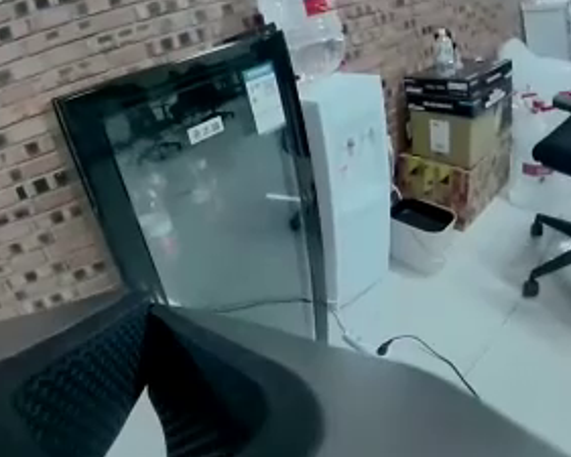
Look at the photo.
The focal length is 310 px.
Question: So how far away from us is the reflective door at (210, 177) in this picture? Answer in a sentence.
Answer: The estimated depth of the reflective door at (210, 177) from the camera is 44.7 cm.

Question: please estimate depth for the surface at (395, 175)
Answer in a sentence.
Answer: The surface at (395, 175) lies at roughly 179.5 cm from the camera.

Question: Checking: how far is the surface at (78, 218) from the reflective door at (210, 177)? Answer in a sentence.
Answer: The segment joining the surface at (78, 218) and the reflective door at (210, 177) has a length of 69.0 cm.

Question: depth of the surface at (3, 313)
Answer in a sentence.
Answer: The range from the camera to the surface at (3, 313) is 82.5 cm.

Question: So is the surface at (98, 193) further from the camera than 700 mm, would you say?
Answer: no

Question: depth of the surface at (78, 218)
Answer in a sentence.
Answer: The surface at (78, 218) appears at a camera distance of 85.9 cm.

